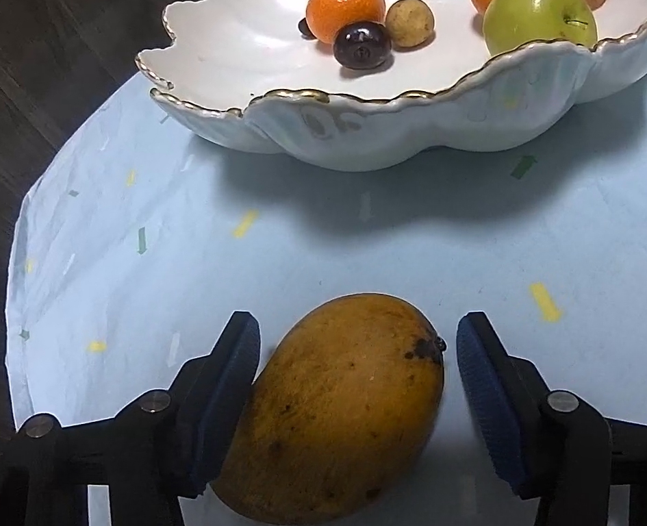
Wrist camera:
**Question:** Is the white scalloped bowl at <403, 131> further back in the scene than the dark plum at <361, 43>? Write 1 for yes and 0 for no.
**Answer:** 0

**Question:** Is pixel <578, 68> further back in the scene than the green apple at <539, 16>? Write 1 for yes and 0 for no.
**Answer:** 0

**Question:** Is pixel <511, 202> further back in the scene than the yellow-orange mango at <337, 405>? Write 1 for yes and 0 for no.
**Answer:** 1

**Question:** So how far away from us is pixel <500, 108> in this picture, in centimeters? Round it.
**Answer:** 10 centimeters

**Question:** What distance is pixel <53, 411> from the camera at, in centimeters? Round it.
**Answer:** 16 centimeters

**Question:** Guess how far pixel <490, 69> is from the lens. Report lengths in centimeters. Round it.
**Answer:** 8 centimeters

